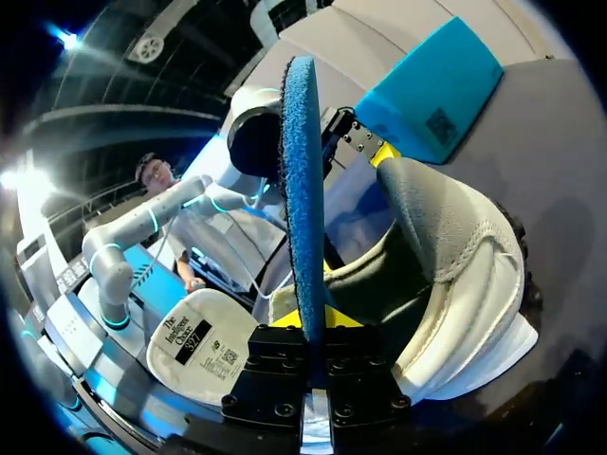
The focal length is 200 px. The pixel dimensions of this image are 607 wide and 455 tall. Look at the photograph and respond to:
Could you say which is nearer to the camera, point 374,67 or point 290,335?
point 290,335

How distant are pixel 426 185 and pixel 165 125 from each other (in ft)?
16.72

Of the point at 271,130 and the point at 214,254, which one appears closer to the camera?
the point at 271,130

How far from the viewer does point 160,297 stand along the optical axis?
1880 mm

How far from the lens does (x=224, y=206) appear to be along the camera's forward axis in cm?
48.8

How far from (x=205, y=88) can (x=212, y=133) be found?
4.243 ft

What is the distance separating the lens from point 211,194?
492mm

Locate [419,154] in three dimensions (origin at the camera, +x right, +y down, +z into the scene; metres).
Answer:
(0.163, -0.124, 0.271)

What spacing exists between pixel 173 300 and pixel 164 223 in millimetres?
2237

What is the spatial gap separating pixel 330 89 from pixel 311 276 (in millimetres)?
1779

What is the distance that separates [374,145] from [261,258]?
945mm

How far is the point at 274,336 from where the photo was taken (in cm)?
7.5

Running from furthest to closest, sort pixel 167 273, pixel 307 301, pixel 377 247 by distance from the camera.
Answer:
1. pixel 167 273
2. pixel 377 247
3. pixel 307 301

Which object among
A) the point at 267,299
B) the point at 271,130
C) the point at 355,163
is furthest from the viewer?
the point at 355,163

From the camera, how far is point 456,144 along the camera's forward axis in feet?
0.70

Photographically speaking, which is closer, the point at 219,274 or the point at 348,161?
the point at 348,161

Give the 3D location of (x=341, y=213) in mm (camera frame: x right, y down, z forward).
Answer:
(61, -47, 486)

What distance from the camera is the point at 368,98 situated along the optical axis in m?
0.22

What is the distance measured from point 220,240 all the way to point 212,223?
9.6cm

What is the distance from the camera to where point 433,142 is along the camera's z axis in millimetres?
217

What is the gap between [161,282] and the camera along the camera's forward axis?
2.04 metres

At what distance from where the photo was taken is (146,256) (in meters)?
2.06

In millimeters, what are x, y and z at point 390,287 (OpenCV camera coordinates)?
(46, 34, 116)
